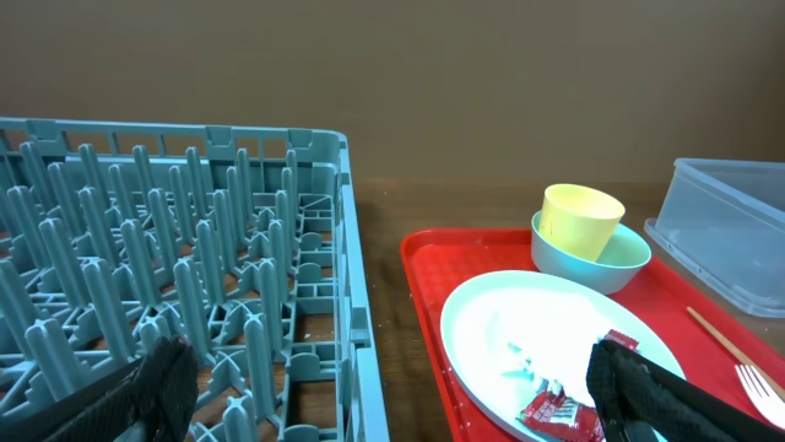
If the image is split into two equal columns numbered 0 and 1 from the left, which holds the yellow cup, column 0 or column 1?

Column 1.

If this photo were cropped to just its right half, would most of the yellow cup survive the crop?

Yes.

